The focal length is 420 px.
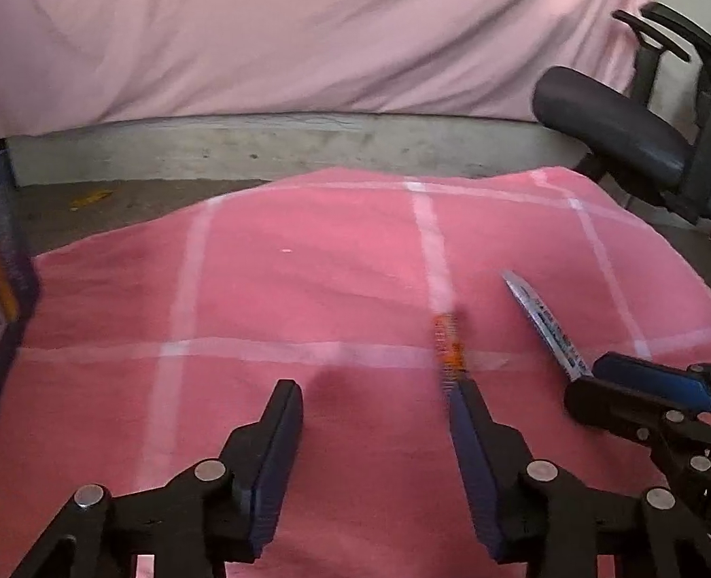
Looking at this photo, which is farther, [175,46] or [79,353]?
[175,46]

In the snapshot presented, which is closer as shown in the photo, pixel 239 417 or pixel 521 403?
pixel 239 417

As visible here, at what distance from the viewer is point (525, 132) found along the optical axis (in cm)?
110.5

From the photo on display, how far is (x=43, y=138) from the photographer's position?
2.850ft

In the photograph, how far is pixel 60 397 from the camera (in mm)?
117

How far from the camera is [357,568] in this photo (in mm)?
92

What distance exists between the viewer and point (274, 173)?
112.3 cm

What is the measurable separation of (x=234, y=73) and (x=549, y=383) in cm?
96.2

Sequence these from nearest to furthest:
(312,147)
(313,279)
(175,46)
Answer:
(313,279) → (175,46) → (312,147)

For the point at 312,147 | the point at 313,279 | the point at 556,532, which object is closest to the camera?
the point at 556,532

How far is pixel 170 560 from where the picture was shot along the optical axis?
0.052m

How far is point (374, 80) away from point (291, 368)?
942mm

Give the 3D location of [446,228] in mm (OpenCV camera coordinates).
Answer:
(43, -29, 192)

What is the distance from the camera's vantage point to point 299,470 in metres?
0.110

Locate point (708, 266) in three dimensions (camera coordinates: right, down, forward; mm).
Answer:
(1405, -84, 1221)

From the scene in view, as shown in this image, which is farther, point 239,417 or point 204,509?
point 239,417

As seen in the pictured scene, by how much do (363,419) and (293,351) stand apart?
0.111 feet

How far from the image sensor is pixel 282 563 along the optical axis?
0.295 feet

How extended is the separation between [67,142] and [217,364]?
116.0 cm

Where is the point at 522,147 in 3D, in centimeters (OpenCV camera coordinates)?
(50.5, -43.0, 114.7)

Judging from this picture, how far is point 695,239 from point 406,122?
138.6 cm

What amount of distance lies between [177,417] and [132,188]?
114.1 cm

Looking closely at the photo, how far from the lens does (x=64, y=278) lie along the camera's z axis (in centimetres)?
16.6
